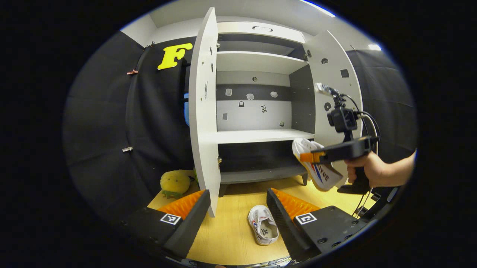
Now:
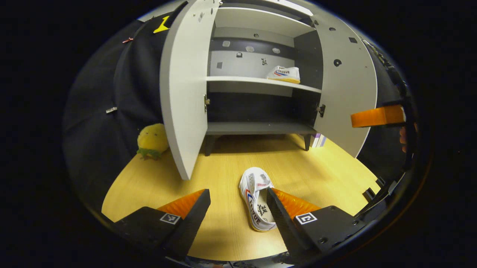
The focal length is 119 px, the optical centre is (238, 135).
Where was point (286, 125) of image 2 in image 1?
[285, 170]
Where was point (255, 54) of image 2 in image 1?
[255, 102]
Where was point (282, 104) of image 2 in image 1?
[282, 146]
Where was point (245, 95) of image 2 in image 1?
[249, 142]
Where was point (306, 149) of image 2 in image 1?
[304, 183]
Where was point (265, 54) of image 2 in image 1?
[264, 100]
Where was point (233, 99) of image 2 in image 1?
[239, 146]
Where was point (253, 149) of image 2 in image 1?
[258, 189]
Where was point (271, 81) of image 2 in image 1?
[269, 138]
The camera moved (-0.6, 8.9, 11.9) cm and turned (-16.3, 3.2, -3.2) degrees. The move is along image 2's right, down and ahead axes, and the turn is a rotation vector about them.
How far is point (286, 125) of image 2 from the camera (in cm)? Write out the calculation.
Same point in image 1: (285, 170)
Lens distortion: too large to triangulate
Depth ≈ 46.9 cm
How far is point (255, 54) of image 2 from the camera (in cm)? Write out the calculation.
Same point in image 1: (255, 102)
Lens distortion: too large to triangulate
Depth ≈ 52.0 cm
